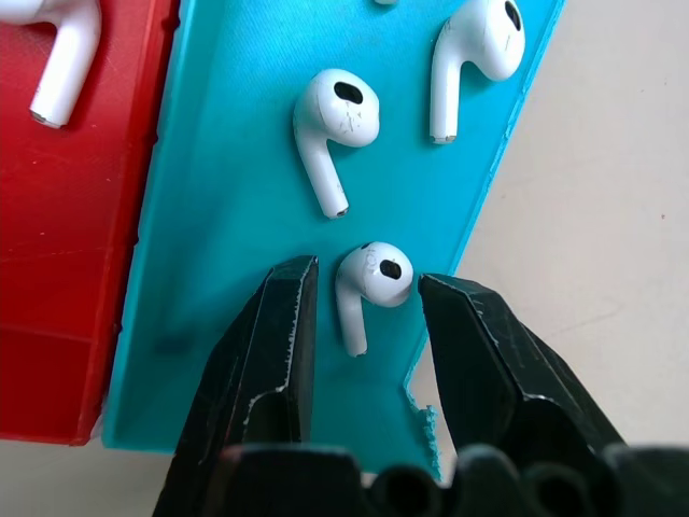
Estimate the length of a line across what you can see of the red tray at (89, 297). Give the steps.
Actual size ≈ 6.9 cm
Endpoints: (89, 72), (89, 438)
Size in the image = 438 − 72 = 366 px
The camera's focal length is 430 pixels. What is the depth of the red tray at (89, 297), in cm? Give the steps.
Depth = focal length × actual size / size in the image = 430 × 6.9 / 366 = 8.1 cm
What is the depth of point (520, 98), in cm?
10.1
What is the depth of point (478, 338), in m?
0.072
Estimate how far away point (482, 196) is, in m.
0.107
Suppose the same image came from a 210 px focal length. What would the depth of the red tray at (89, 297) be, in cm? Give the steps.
Depth = focal length × actual size / size in the image = 210 × 6.9 / 366 = 4.0 cm
